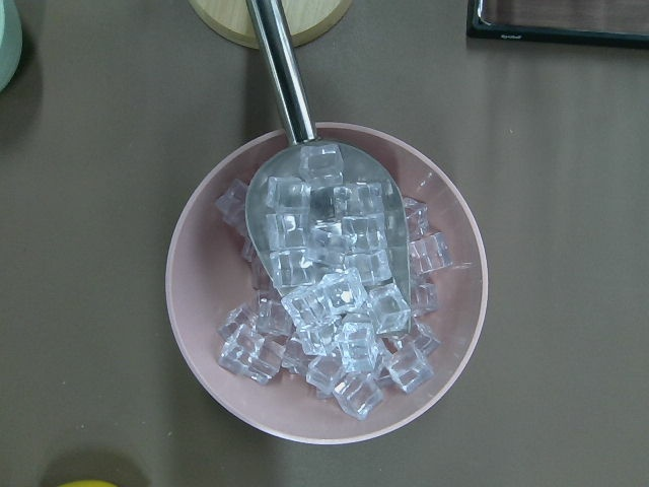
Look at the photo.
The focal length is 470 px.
Can you tell how much farther the camera is from the spot at [539, 253] than from the pink ice bowl @ [233, 390] in cm? Just the number.
7.6

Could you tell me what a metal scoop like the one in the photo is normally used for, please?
Scooping up ice or dry foods

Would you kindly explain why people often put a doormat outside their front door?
People use a doormat to wipe dirt and moisture off their shoes before going inside.

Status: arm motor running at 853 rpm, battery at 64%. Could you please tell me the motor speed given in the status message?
853 rpm

Is the spot at [394, 400] nearer to the point the photo was taken from than the spot at [22, 164]? (yes/no)
yes

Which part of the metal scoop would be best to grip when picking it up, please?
Handle

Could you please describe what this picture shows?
A metal scoop rests in a round pink bowl of clear, ice-like cubes on a greyish-brown surface, with parts of a few other objects at the edges.

